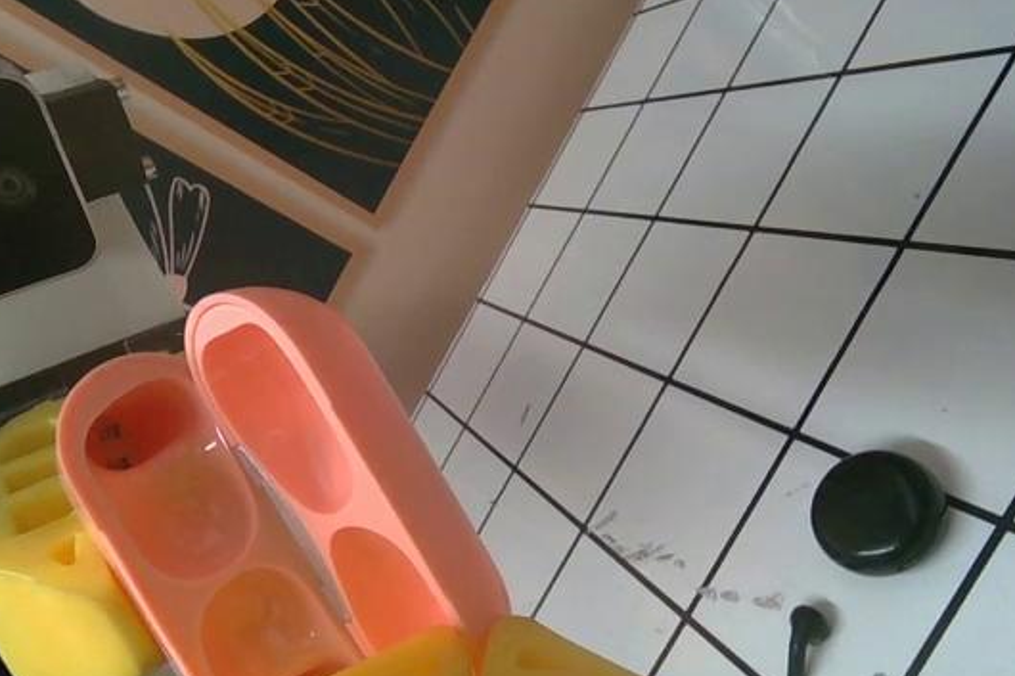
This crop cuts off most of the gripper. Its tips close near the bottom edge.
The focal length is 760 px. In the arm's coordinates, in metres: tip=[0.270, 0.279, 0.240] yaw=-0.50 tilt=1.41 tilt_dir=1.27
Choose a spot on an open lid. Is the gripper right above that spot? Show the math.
Open lid: pixel (336, 441)
Going straight down, the gripper lands at: (475, 668)
Error right in the picture ≈ 0.008 m (as if seen from straight overhead; perspective puts the point's pixel left of the landing spot)
Error up in the picture ≈ 0.016 m
Picture right, in the arm's axes = (cos(yaw), sin(yaw)) = (cos(-0.50), sin(-0.50)) = (0.878, -0.479)
Picture up, in the arm's axes = (-sin(yaw), cos(yaw)) = (0.479, 0.878)
Move = error right · picture right + error up · picture up = 0.008 · (0.878, -0.479) + 0.016 · (0.479, 0.878) = (0.015, 0.010) m
Target = tip + move = (0.270, 0.279) + (0.015, 0.010) = (0.285, 0.289) m
Distance to move = √(0.015² + 0.010²) = 0.018 m
Lined up (within 0.02 m)? 0.018 < 0.02, so yes
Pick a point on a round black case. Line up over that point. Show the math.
Round black case: pixel (881, 514)
Going straight down, the gripper lands at: (475, 668)
Error right in the picture ≈ -0.012 m (as if seen from straight overhead; perspective puts the point's pixel right of the landing spot)
Error up in the picture ≈ 0.133 m
Picture right, in the arm's axes = (cos(yaw), sin(yaw)) = (cos(-0.50), sin(-0.50)) = (0.878, -0.479)
Picture up, in the arm's axes = (-sin(yaw), cos(yaw)) = (0.479, 0.878)
Move = error right · picture right + error up · picture up = -0.012 · (0.878, -0.479) + 0.133 · (0.479, 0.878) = (0.053, 0.123) m
Target = tip + move = (0.270, 0.279) + (0.053, 0.123) = (0.323, 0.402) m
Distance to move = √(0.053² + 0.123²) = 0.134 m
Already lined up (within 0.02 m)? 0.134 ≥ 0.02, so no
